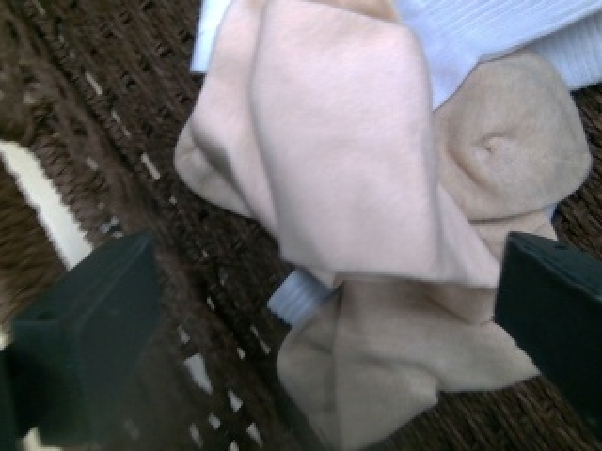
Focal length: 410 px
**Report the depth value at the point at (x=83, y=160).**
147 mm

**What's the camera's distance to the white ribbed cloth at (x=529, y=32)?**
156 mm

**Which is the far one, the point at (x=377, y=117) or the point at (x=480, y=412)?**
the point at (x=480, y=412)

**Looking at this photo, is the point at (x=401, y=36) or the point at (x=98, y=183) farther from where the picture was taken?**
the point at (x=98, y=183)

**How far into the scene is the point at (x=254, y=326), counting from the camera?**
188 mm

